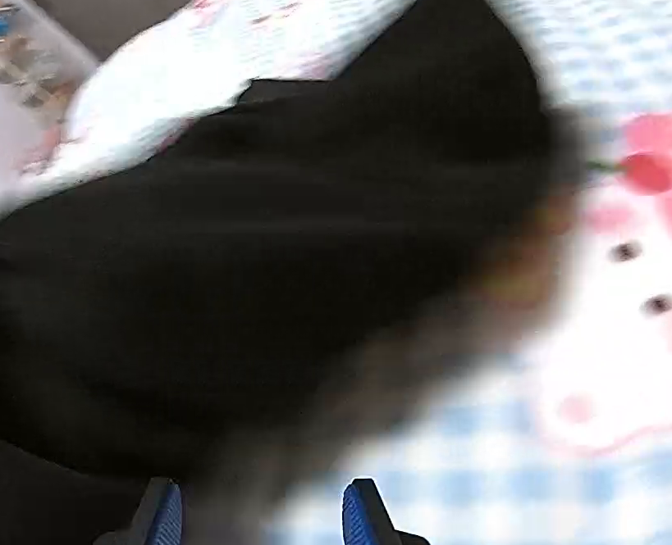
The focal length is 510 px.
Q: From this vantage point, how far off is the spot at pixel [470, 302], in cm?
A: 23.4 centimeters
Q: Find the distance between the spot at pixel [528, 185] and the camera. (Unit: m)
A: 0.224 meters
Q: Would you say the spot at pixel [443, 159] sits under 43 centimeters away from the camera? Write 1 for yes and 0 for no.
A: 1
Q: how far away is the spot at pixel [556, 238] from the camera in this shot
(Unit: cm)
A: 23.0 centimeters
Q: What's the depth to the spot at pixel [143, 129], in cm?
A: 78.2 centimeters
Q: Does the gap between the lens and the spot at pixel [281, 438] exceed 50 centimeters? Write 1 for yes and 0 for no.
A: 0
